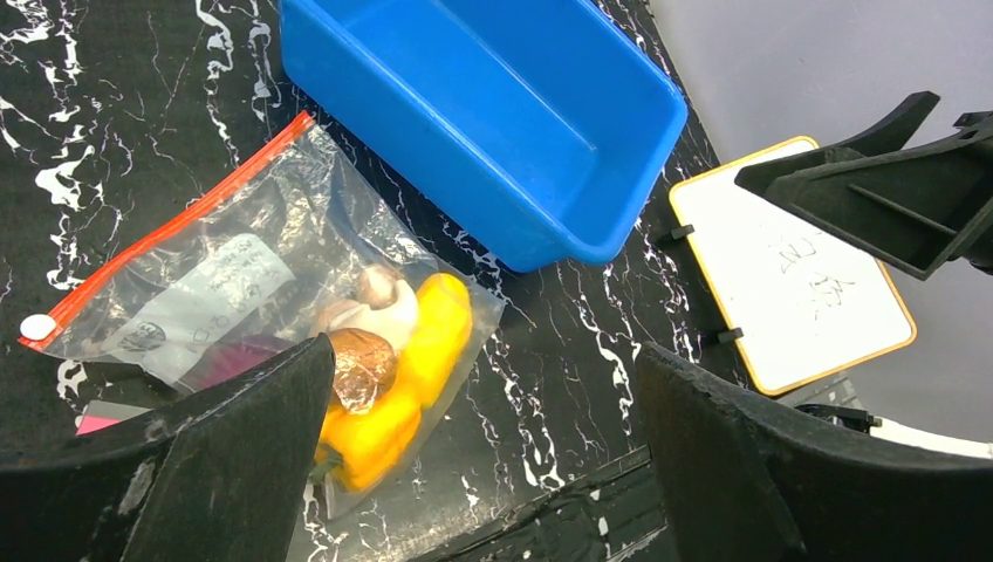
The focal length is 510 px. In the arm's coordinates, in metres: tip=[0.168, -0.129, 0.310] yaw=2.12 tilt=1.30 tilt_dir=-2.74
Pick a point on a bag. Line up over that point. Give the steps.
Bag: at (287, 262)
Going straight down, the gripper lands at: (306, 439)
Gap right in the picture ≈ -0.036 m
Gap up in the picture ≈ 0.145 m
Picture right, in the arm's axes = (cos(yaw), sin(yaw)) = (cos(2.12), sin(2.12)) = (-0.522, 0.853)
Picture up, in the arm's axes = (-sin(yaw), cos(yaw)) = (-0.853, -0.522)
Move = gap right · picture right + gap up · picture up = -0.036 · (-0.522, 0.853) + 0.145 · (-0.853, -0.522) = (-0.105, -0.106) m
New position = tip + move = (0.168, -0.129) + (-0.105, -0.106) = (0.063, -0.235) m
Distance to move = √((-0.105)² + (-0.106)²) = 0.149 m
Already lined up (within 0.02 m)? 0.149 ≥ 0.02, so no
